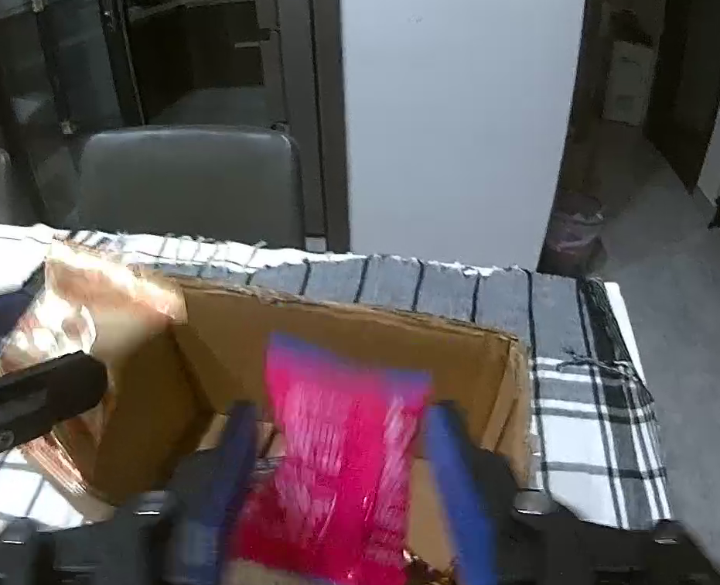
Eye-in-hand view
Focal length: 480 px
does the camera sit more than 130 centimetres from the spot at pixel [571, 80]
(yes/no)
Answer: no
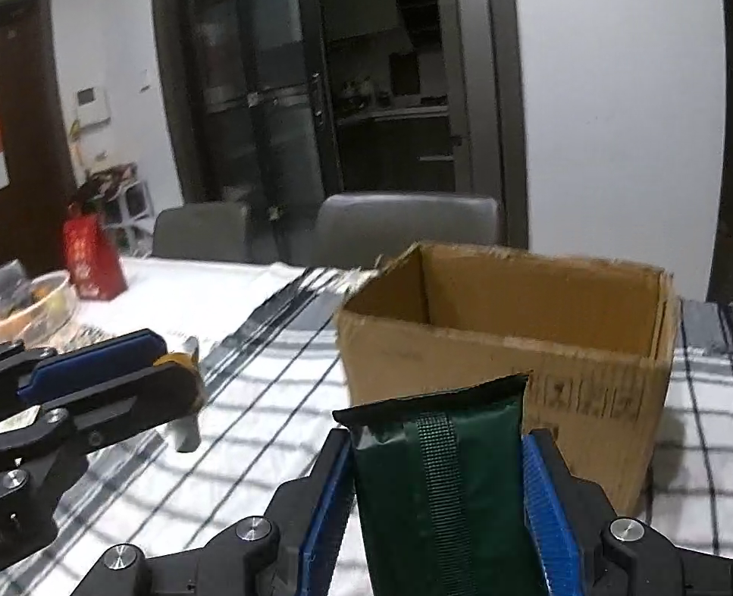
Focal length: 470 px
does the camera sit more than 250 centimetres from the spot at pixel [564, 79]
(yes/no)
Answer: no
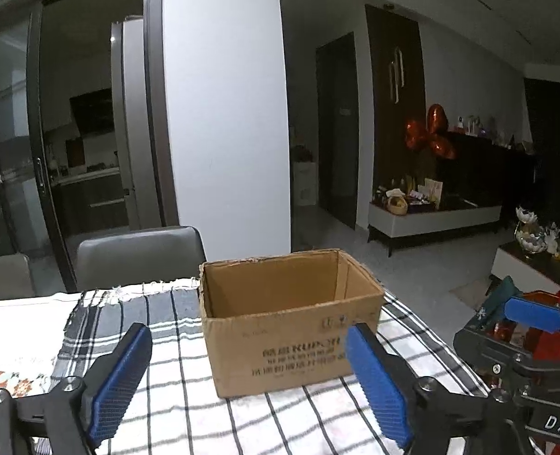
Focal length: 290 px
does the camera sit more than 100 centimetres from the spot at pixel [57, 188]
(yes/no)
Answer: yes
